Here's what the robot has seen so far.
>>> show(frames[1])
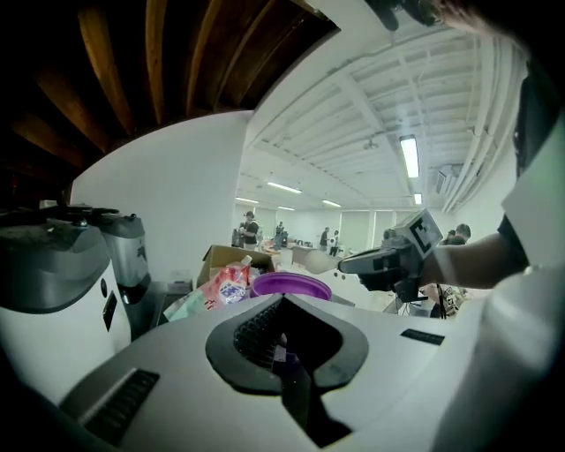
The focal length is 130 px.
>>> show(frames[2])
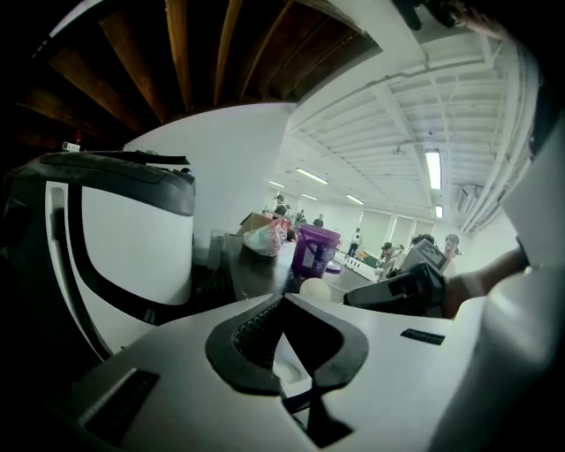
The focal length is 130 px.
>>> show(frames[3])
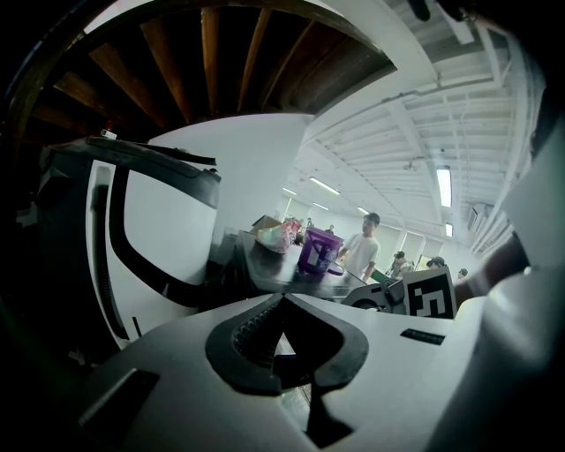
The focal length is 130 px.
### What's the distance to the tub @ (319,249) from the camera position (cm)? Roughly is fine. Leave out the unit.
50

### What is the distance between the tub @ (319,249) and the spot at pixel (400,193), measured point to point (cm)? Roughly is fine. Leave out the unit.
383

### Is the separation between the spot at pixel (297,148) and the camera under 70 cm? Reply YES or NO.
NO

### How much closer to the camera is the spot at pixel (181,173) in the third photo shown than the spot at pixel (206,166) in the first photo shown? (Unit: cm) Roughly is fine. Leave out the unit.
89

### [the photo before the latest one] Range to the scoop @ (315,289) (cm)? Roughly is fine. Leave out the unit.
18

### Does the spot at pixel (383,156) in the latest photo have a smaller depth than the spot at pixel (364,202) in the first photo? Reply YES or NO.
YES

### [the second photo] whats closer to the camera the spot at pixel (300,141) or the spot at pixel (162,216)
spot at pixel (162,216)

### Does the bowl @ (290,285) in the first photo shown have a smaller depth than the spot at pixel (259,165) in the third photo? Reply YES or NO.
YES

